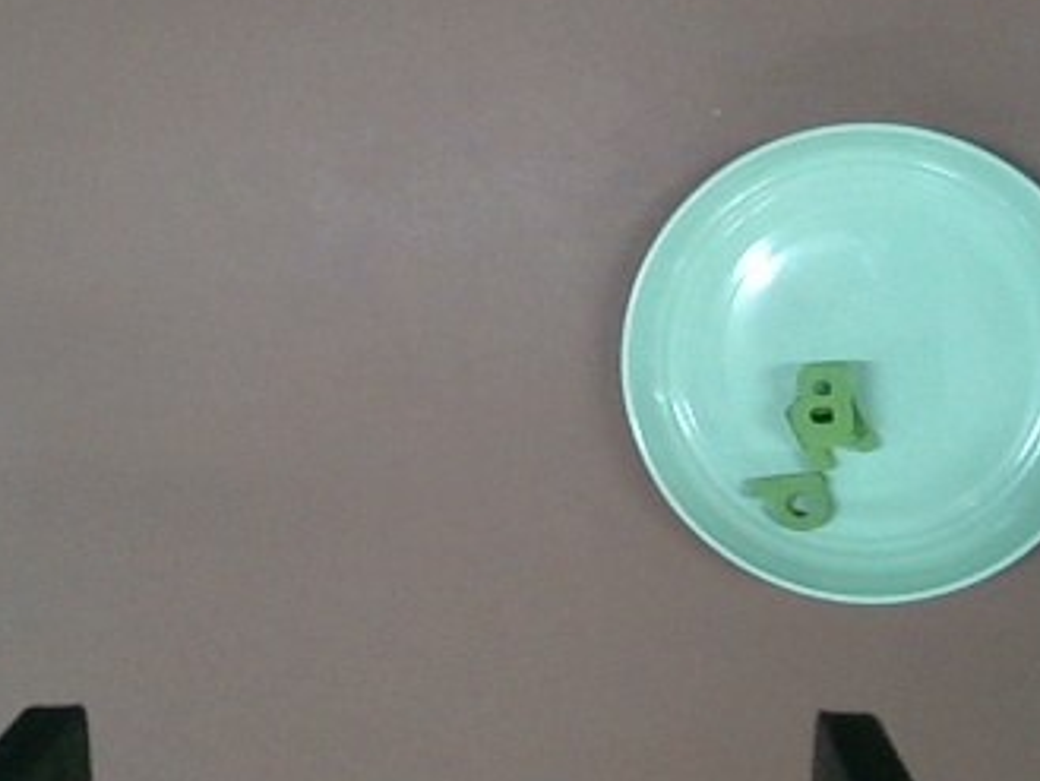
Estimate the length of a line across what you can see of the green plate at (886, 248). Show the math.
True size ≈ 20.0 cm
Edges: (870, 124), (870, 602)
Size in the image = 602 - 124 = 478 px
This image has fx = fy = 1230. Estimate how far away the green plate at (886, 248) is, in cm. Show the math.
Depth = focal length · true size / size in the image = 1230 · 20.0 / 478 = 51.5 cm
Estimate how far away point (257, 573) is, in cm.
62.0
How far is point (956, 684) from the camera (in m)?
0.530
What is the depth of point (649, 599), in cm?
56.5
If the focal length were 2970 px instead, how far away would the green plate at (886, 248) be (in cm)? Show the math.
Depth = focal length · true size / size in the image = 2970 · 20.0 / 478 = 124.3 cm
